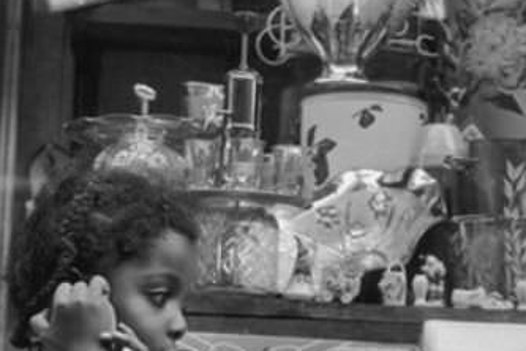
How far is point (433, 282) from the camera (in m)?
3.092
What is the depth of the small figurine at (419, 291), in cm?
301.6
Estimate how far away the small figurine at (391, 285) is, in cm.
298.8
